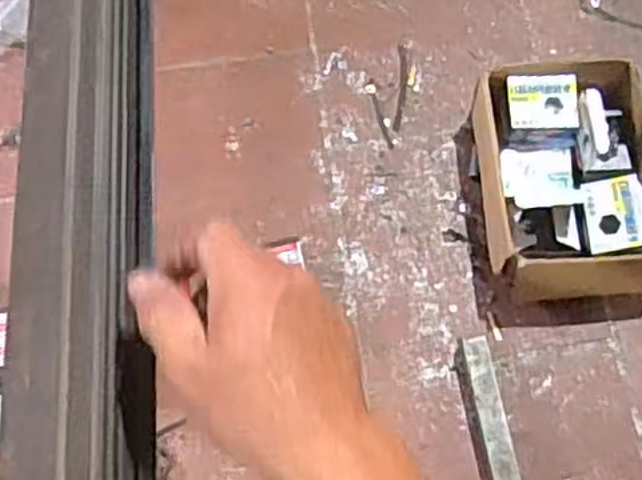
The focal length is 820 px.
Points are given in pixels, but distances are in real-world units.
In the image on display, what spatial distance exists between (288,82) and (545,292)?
1.908 feet

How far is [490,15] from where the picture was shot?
1478 millimetres

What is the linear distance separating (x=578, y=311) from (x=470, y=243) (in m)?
0.205

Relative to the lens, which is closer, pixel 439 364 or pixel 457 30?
pixel 439 364

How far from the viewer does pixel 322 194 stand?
1.405 meters

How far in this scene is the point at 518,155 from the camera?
1.318 metres

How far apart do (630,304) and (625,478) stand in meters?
0.259

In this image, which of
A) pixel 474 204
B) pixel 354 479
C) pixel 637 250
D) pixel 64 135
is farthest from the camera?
pixel 474 204

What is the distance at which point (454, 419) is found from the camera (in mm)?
1254

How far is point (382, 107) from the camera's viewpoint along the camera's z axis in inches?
56.52

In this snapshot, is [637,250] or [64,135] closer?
[64,135]

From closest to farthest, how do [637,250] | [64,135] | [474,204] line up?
1. [64,135]
2. [637,250]
3. [474,204]

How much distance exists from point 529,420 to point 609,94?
0.534 meters

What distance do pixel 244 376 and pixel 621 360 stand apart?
103.0 centimetres

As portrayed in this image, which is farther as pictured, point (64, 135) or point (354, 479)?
point (64, 135)

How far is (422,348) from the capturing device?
1297 millimetres

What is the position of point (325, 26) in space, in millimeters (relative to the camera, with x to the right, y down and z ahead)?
(7, -396, 1497)

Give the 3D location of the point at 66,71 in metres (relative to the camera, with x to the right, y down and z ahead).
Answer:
(-0.136, -0.092, 0.456)

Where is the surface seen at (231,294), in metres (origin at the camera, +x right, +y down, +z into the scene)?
(-0.039, 0.024, 0.385)

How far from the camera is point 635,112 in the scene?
1.259 meters

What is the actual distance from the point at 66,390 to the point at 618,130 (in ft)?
3.594

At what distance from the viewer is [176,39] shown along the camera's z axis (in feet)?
5.086

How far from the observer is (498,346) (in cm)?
127.4
